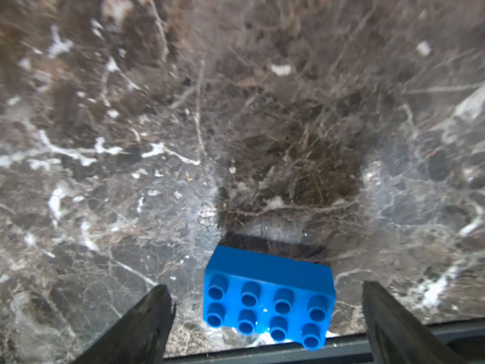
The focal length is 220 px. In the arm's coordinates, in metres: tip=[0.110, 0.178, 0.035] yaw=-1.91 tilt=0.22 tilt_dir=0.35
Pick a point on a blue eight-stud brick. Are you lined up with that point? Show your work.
Blue eight-stud brick: at (269, 297)
Where the gripper would land: (274, 264)
Offset right in the image ≈ -0.001 m
Offset up in the image ≈ -0.012 m
Image right, in the arm's axes = (cos(yaw), sin(yaw)) = (cos(-1.91), sin(-1.91)) = (-0.333, -0.943)
Image up, in the arm's axes = (-sin(yaw), cos(yaw)) = (0.943, -0.333)
Move = offset right · image right + offset up · image up = -0.001 · (-0.333, -0.943) + (-0.012) · (0.943, -0.333) = (-0.011, 0.005) m
Target = tip + move = (0.110, 0.178) + (-0.011, 0.005) = (0.099, 0.183) m
Distance to move = √((-0.011)² + 0.005²) = 0.012 m
Lined up (within 0.02 m)? 0.012 < 0.02, so yes
